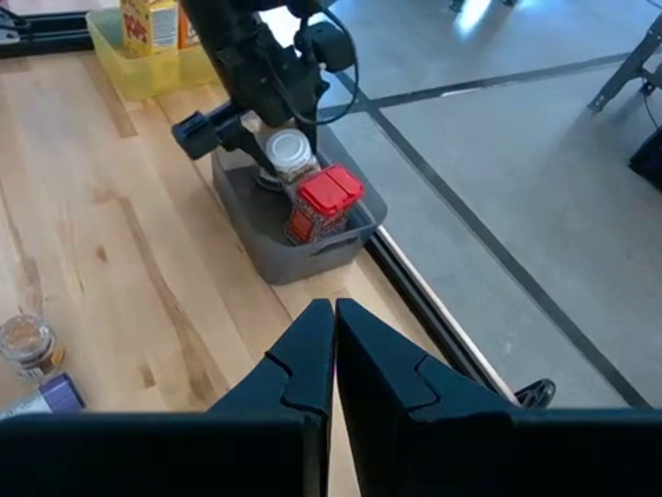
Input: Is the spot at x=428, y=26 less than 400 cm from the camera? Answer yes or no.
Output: yes
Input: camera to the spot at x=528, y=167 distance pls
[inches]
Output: That's 89.4 in.
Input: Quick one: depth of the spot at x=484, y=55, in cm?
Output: Its depth is about 287.0 cm.
